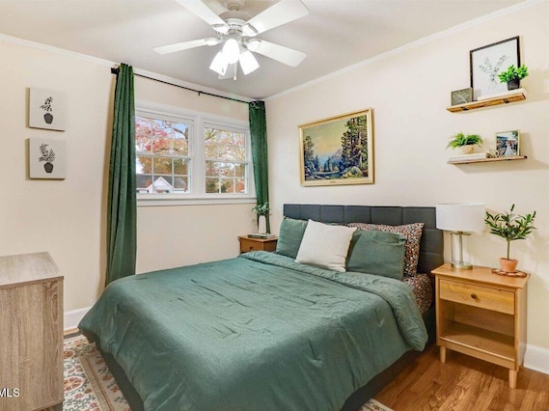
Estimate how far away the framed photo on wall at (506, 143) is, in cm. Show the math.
Opposite edges: (507, 131), (507, 157)
Real size: about 19.5 cm
Size in pixels = 157 - 131 = 26 px
Focal length: about 300 px
Distance from the camera = focal length * real size / size in pixels = 300 * 19.5 / 26 = 225.0 cm
